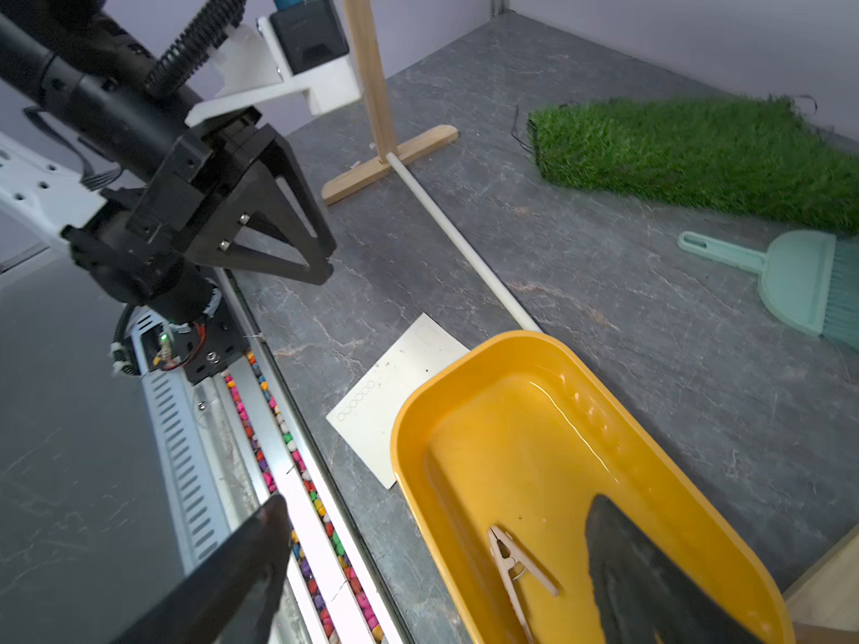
What vertical correction in the tool frame aligns the tool tip with the beige clothespin at pixel (518,562)? I need it in metres. Roughly is fine. Number only. Use signs: + is up.
-0.19
In order to align with the beige clothespin at pixel (518,562), should the arm translate left or right?
right
Determine how far the end effector tips are from the yellow tray at pixel (515,437). I need it in metres. Roughly is fine. Number only.
0.24
Distance the end effector must still advance to draw level with the beige clothespin at pixel (518,562)? I need it in metres. Roughly is fine. Number only.
0.11
